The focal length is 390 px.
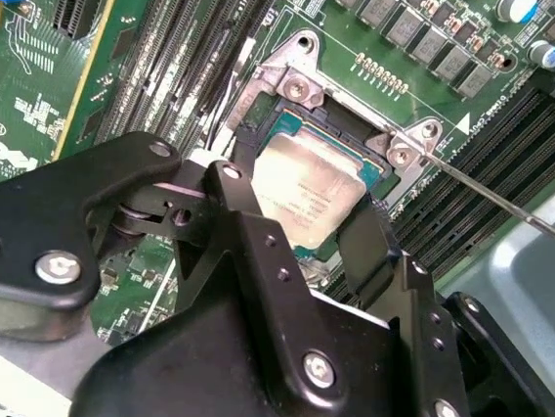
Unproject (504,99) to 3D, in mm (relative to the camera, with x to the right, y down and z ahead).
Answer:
(81, -39, 137)

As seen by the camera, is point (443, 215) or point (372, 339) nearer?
point (372, 339)

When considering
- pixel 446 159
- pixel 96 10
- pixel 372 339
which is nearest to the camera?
pixel 372 339

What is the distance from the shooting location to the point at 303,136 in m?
0.140

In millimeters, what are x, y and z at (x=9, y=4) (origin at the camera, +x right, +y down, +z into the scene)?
(-87, -66, 123)

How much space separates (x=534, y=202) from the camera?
0.160 meters

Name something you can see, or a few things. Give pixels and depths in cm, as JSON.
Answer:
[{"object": "thin lever rod", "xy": [511, 211], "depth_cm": 10.5}, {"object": "cpu", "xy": [313, 190], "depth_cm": 14.9}]

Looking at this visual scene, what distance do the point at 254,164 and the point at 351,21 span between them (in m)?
0.056

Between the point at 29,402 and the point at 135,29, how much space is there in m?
0.107

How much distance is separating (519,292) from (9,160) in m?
0.213

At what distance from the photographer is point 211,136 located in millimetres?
145

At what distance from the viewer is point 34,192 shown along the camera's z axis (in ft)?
0.232

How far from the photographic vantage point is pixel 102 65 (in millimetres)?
109

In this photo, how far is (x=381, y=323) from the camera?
0.304 ft

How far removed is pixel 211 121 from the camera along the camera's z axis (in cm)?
14.2

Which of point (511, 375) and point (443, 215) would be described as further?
point (443, 215)

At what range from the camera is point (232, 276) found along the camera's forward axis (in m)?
0.082

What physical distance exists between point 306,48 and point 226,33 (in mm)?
27
